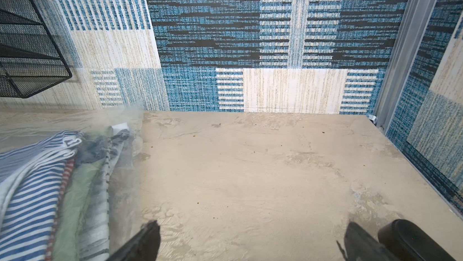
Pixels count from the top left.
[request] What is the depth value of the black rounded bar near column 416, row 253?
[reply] 151 mm
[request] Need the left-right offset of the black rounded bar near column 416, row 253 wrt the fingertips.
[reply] 131 mm right
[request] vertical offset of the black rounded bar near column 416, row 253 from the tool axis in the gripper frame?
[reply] 63 mm down
